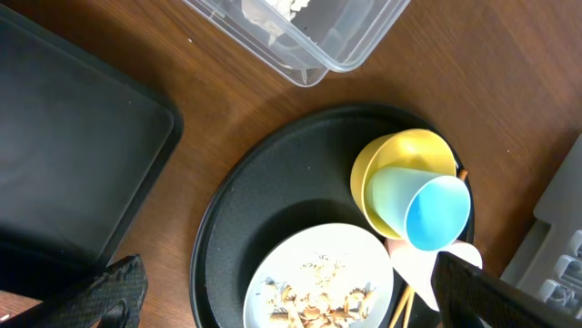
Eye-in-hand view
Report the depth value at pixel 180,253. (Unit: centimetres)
30
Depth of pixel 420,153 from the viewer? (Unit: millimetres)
340
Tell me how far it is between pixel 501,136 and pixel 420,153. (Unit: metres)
0.17
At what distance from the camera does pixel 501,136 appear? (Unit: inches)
16
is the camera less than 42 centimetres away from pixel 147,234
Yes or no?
yes
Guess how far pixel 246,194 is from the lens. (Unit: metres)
0.31
